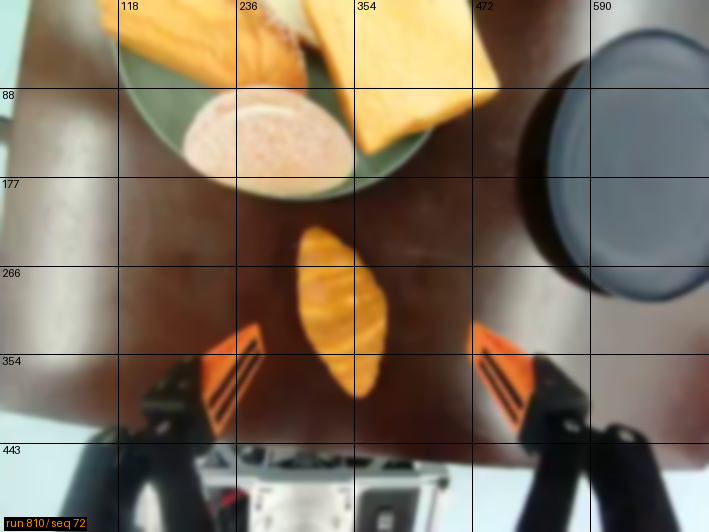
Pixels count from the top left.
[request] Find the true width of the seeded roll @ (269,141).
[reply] 6.4 centimeters
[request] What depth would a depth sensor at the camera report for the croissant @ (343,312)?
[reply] 19.5 centimeters
